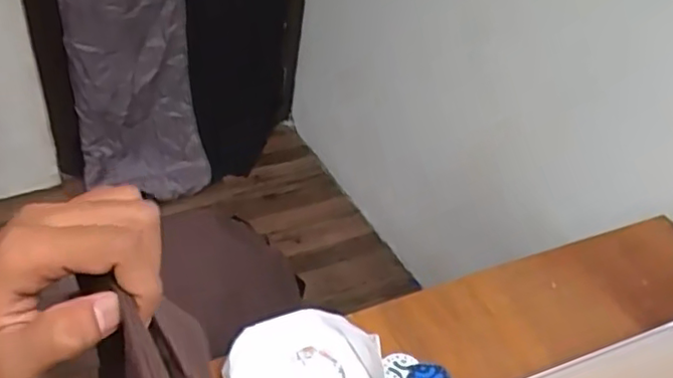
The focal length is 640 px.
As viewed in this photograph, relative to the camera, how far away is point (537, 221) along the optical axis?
6.728ft

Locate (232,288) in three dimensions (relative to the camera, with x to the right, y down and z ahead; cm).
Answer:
(-18.2, 17.3, 109.0)

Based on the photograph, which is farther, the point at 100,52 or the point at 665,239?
the point at 100,52

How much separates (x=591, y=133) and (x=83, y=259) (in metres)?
1.866

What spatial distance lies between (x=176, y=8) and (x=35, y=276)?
6.191 feet

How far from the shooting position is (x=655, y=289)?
1059 mm

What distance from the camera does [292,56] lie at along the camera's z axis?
252.3cm

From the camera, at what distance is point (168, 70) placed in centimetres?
206.2

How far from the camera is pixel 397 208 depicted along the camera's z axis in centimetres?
213.9

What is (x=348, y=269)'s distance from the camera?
2036 millimetres

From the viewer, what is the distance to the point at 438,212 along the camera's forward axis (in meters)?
2.093

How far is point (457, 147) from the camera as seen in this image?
1994 mm

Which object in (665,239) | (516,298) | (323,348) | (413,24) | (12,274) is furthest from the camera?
(413,24)

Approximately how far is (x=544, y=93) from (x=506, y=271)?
97.3cm

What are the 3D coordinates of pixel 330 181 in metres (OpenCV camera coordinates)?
(-0.032, -0.026, 2.355)

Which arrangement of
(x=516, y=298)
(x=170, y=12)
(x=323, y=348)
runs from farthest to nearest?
1. (x=170, y=12)
2. (x=516, y=298)
3. (x=323, y=348)

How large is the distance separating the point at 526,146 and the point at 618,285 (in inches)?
37.74

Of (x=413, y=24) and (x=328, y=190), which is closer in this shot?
(x=413, y=24)

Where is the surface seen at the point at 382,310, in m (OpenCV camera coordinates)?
(0.061, 0.174, 0.930)

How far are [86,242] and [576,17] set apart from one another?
5.543 feet

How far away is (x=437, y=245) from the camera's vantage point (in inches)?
81.65

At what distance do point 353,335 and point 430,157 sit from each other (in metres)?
1.255

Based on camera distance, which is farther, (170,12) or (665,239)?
(170,12)
